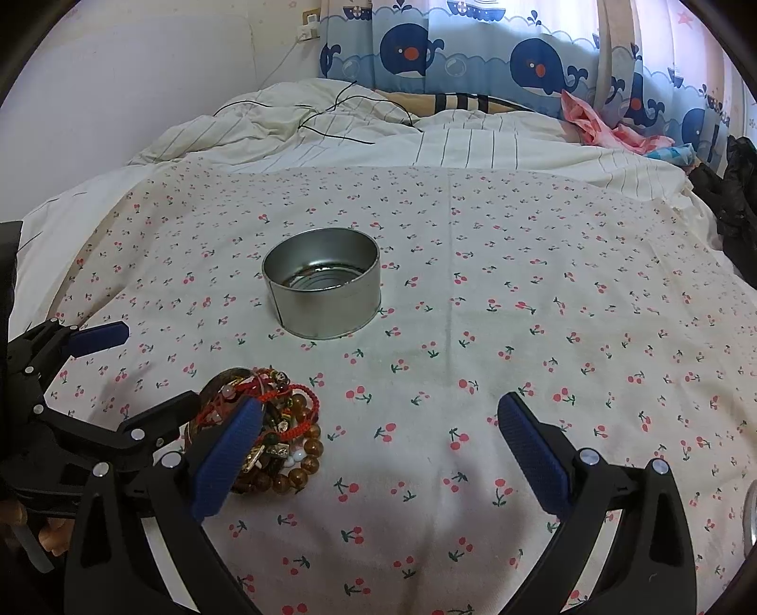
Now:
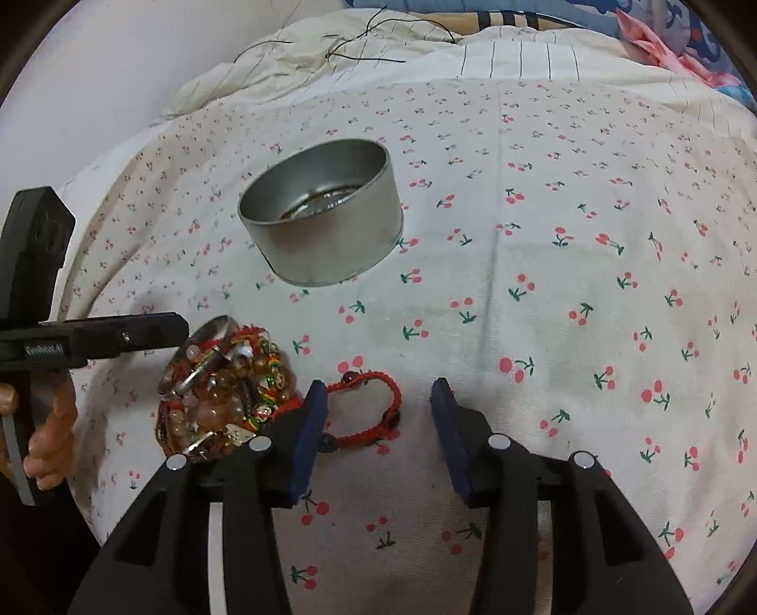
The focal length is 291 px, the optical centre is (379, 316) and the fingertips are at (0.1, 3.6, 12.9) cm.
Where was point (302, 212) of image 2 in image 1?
[303, 282]
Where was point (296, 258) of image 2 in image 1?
[308, 318]
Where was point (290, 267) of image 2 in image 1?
[301, 325]
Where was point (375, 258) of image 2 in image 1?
[365, 321]
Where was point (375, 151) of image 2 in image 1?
[364, 241]
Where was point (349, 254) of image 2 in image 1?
[349, 318]
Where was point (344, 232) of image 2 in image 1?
[348, 303]
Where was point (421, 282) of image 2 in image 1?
[400, 335]
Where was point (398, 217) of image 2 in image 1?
[378, 293]
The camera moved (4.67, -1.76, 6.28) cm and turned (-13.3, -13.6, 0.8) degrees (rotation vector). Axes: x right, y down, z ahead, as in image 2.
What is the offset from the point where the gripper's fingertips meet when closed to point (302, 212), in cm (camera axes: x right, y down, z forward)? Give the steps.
Same point in image 1: (303, 282)
Lens distortion: small
Without the rotation = (303, 282) rotated by (13.3, 13.6, -0.8) degrees = (371, 213)
Parallax in x = 371 - 302 = 69 px
Pixels from centre = 371 - 379 = -8 px
Depth = (focal length * move right - pixels from centre * move ahead) / parallax = (291 * 4.67 - (-8) * 6.28) / 69 = (1358.97 - (-50.24)) / 69 = 1409.21 / 69 = 20.4 cm
Right of the camera ~ -5.8 cm
Down from the camera ~ -7.8 cm
From the fingertips = (right, down, depth) - fingertips = (-5.8, -7.8, 20.4) - (0.1, 3.6, 12.9) = (-5.9, -11.4, 7.5) cm
Between the fingers? no
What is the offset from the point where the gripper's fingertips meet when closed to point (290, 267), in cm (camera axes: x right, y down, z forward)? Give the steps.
Same point in image 1: (301, 325)
Lens distortion: small
Without the rotation = (301, 325) rotated by (13.3, 13.6, -0.8) degrees = (371, 258)
Parallax in x = 371 - 290 = 81 px
Pixels from centre = 371 - 379 = -8 px
Depth = (focal length * move right - pixels from centre * move ahead) / parallax = (291 * 4.67 - (-8) * 6.28) / 81 = (1358.97 - (-50.24)) / 81 = 1409.21 / 81 = 17.4 cm
Right of the camera ~ -5.5 cm
Down from the camera ~ -3.0 cm
From the fingertips = (right, down, depth) - fingertips = (-5.5, -3.0, 17.4) - (0.1, 3.6, 12.9) = (-5.6, -6.6, 4.5) cm
Between the fingers? no
